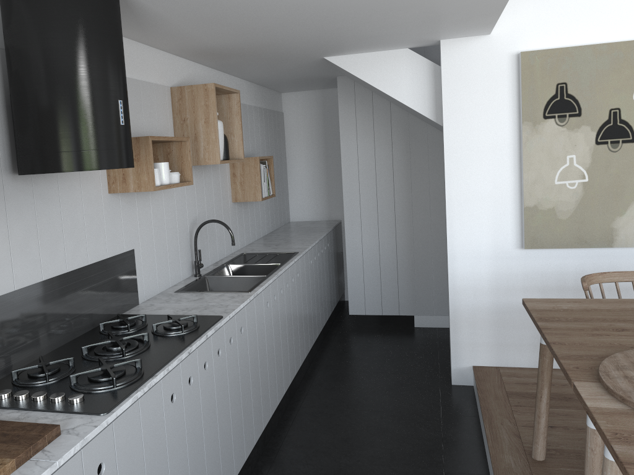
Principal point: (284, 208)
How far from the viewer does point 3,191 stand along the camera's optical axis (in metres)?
2.00

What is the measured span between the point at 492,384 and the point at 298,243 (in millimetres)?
1814

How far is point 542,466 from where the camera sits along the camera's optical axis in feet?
8.18

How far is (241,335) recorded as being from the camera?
273 centimetres

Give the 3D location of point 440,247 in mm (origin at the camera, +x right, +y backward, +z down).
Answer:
(1365, -4810, 342)

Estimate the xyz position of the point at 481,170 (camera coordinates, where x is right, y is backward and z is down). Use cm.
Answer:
(126, -352, -24)

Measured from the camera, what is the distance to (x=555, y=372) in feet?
11.4

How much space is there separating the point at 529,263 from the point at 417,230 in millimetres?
1407

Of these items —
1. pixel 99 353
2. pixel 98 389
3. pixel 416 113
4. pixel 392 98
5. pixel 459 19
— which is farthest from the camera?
pixel 416 113

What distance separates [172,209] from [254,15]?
50.4 inches

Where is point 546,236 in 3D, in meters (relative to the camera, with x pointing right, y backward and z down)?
(1.63, -3.41, 0.18)

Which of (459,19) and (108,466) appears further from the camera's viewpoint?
(459,19)

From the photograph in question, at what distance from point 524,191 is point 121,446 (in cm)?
277

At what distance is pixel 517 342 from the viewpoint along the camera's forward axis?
3576 mm

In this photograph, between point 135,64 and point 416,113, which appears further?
point 416,113

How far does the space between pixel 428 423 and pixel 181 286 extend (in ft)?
5.48

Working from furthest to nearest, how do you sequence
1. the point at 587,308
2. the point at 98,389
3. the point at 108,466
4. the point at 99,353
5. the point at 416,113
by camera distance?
the point at 416,113 > the point at 587,308 > the point at 99,353 > the point at 98,389 > the point at 108,466

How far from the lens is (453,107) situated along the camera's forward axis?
3.52 metres

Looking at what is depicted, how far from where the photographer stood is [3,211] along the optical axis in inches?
78.5

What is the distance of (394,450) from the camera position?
9.69 ft

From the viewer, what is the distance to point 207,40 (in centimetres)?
306

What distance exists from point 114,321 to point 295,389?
1702mm

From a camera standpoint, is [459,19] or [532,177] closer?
[459,19]
